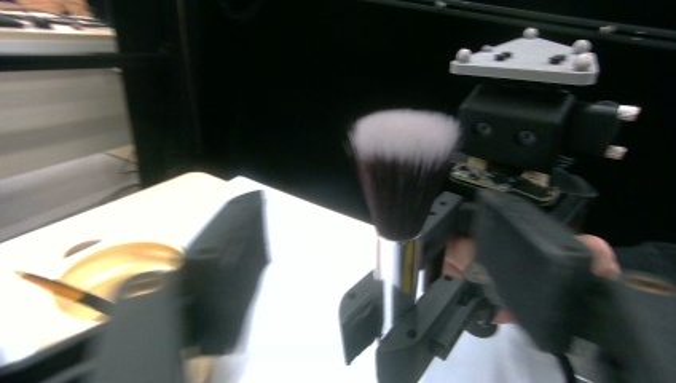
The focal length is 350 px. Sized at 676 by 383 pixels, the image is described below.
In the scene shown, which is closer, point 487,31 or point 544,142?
point 544,142

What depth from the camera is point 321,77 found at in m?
1.185

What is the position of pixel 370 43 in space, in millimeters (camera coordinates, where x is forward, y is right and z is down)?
(1070, 101, -459)

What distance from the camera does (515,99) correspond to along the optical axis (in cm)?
15.4

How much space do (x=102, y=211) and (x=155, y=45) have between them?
3.227ft

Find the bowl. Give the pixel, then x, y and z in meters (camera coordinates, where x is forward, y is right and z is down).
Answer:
(120, 257), at (0.255, -0.162, 0.049)

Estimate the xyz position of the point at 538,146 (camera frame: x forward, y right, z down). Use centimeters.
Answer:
(15.1, 8.8, -2.0)

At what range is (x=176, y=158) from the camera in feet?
4.935

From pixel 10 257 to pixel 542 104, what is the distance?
0.518m

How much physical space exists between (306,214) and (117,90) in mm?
1493

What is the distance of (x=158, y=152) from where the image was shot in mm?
1423

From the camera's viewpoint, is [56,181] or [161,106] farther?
[56,181]

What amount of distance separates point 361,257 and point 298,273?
0.088 metres

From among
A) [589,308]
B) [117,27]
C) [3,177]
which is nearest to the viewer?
[589,308]

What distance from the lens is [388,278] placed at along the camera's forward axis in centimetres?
11.1

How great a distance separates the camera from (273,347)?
1.018 ft

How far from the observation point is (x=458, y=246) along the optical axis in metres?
0.189

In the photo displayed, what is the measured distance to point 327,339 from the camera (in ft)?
1.074
